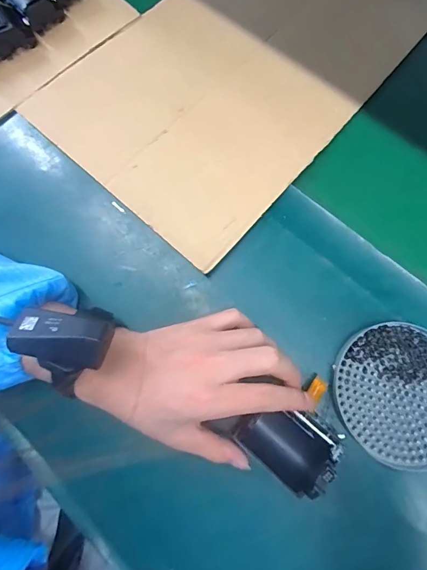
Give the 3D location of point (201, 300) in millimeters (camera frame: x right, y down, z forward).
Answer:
(-12, 12, 375)

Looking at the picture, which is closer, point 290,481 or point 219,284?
point 290,481

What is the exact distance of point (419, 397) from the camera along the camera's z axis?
33.8 cm

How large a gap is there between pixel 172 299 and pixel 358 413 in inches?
7.73

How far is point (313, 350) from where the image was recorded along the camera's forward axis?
36.0 cm

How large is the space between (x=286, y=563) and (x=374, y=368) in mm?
170

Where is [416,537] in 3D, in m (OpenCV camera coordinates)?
(0.164, 0.196, 0.330)

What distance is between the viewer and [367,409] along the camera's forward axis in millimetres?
341

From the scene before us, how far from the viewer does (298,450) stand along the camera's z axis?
1.095 ft

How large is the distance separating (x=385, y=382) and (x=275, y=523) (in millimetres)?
150

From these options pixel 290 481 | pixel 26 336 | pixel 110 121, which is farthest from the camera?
pixel 110 121

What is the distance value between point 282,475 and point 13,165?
41.3 centimetres

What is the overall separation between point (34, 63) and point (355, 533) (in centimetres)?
60.7

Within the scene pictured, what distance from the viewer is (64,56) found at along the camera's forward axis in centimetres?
43.3

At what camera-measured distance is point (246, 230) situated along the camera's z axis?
1.217 feet

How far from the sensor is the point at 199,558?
1.138ft

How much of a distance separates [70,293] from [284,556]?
11.34 inches

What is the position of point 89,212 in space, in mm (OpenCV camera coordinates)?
(-135, -82, 396)

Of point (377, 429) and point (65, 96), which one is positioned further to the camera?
point (65, 96)

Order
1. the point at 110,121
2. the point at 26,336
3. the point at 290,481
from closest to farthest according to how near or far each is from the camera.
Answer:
the point at 26,336 < the point at 290,481 < the point at 110,121

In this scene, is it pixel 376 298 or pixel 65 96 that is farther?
pixel 65 96

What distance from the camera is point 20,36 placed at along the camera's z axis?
1.370 ft

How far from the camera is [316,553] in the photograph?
1.115ft
